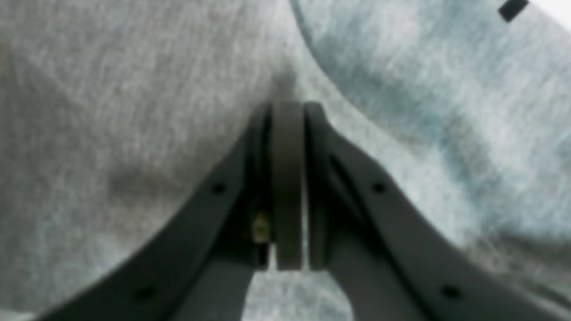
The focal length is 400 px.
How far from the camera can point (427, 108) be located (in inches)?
5.56

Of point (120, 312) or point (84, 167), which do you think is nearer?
point (120, 312)

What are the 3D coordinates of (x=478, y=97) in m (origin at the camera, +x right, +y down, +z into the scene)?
(0.069, -0.023, 0.139)

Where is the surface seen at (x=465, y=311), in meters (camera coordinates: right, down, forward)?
(0.025, 0.021, 0.054)

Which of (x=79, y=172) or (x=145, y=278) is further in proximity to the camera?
(x=79, y=172)

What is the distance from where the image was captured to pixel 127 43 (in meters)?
0.145

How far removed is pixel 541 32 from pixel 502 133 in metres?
0.038

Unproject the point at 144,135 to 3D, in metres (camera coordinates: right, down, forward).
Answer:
(-0.052, -0.009, 0.148)

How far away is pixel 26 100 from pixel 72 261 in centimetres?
6.3

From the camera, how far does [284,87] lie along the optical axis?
0.141 m

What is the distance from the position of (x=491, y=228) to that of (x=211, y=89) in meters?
0.116

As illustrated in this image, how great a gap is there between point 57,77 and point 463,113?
0.146m

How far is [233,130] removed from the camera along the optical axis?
144 millimetres

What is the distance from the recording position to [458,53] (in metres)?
0.140

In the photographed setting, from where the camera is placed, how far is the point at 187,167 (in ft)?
0.487

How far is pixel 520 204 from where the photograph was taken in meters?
0.141

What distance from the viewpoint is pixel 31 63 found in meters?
0.143

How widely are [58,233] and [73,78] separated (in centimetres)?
5.9

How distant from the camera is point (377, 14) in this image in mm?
142

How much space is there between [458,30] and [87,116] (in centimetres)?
13.8

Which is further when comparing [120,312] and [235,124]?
[235,124]
